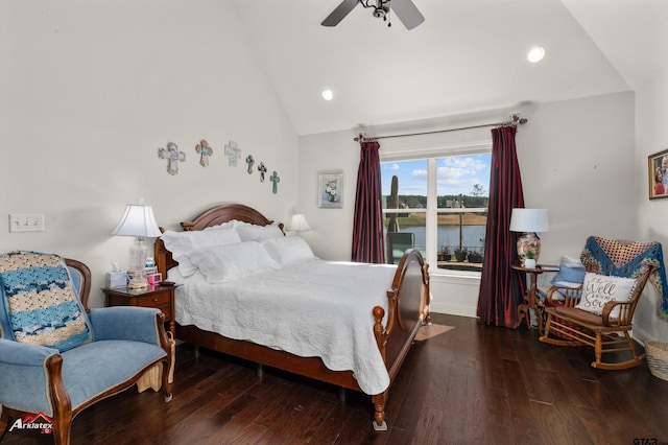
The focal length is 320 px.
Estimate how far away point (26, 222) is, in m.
2.057
